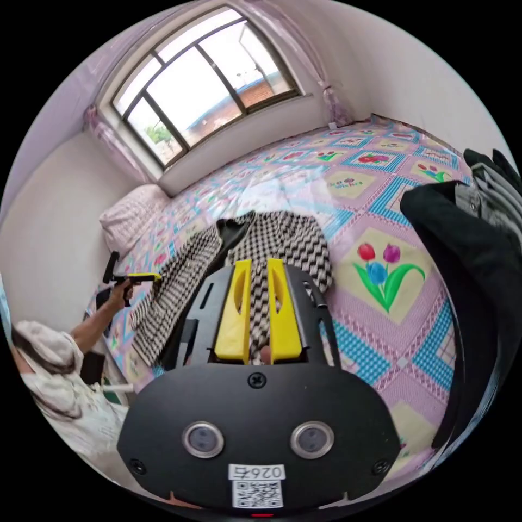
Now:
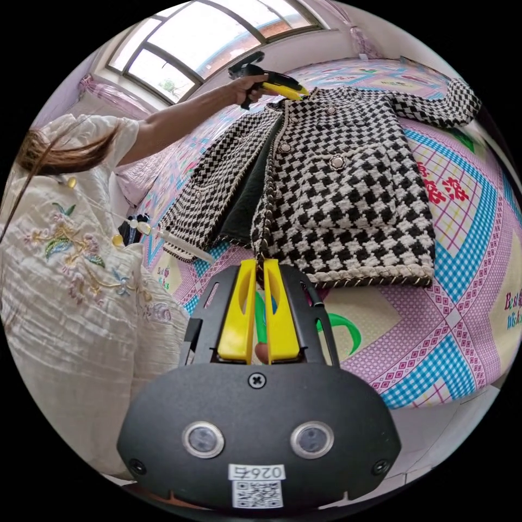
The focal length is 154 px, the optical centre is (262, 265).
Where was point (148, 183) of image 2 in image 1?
[130, 243]
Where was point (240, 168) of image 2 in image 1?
[179, 309]
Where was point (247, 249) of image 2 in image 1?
hidden
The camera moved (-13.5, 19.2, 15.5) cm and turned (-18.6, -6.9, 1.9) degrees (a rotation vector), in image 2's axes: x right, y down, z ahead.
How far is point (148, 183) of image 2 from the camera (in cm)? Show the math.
In image 1: (130, 243)
Lens distortion: too large to triangulate
Estimated depth ≈ 116.0 cm
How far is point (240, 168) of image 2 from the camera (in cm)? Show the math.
In image 1: (179, 309)
Lens distortion: too large to triangulate
Estimated depth ≈ 27.3 cm
